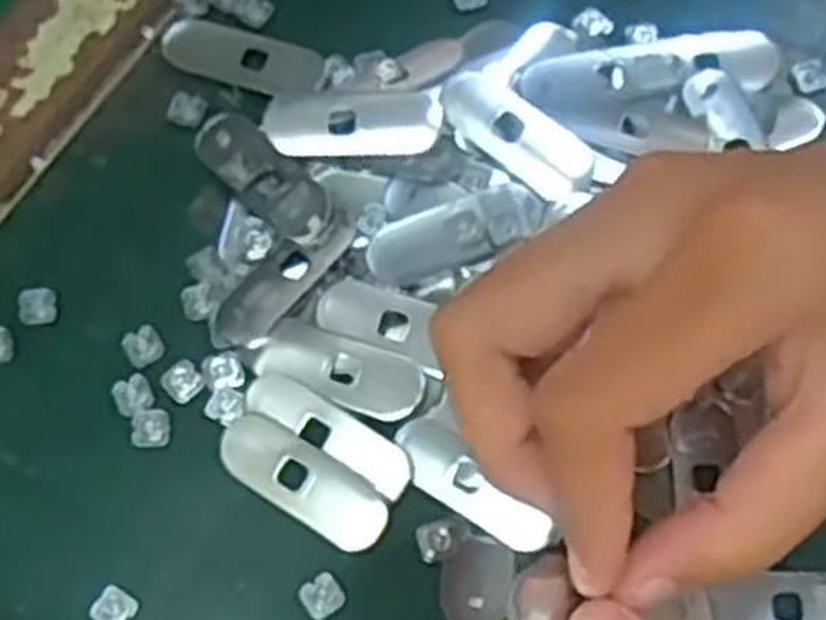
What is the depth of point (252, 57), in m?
0.334
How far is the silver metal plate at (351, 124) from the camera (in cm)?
32.4
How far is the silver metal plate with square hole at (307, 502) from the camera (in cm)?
30.1
